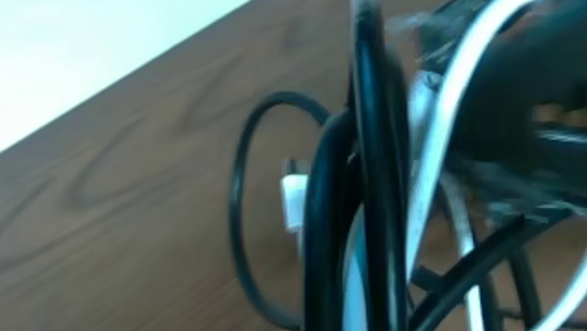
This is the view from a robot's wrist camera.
Operator: Depth check: is the surface at (201, 236) in front of the surface at (506, 46) from the camera's point of view?
Robot: No.
Operator: What's the camera depth reading for the surface at (0, 120) (cm)? Just the number.
Robot: 54.5
Operator: What's the camera's distance to the surface at (190, 151) (cm)? Just the number.
Robot: 51.8
Operator: Estimate the camera's range to the surface at (92, 225). Give it in cm. Just the number.
Robot: 48.3
Operator: How far is the surface at (343, 100) from where the picture was taken (cm)? Just the number.
Robot: 52.6
Operator: Depth estimate for the surface at (532, 142), please. Give it in cm. Just the number.
Robot: 9.3
